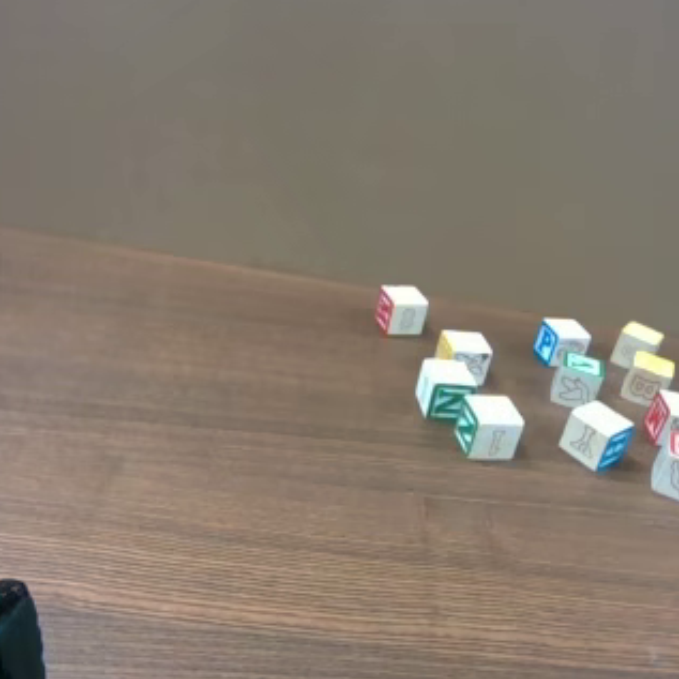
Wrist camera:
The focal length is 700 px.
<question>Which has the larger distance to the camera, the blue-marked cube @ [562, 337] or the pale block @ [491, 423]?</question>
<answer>blue-marked cube</answer>
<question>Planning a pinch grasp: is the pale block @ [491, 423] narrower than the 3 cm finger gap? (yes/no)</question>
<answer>no</answer>
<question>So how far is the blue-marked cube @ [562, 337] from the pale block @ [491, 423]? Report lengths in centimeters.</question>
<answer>16.0</answer>
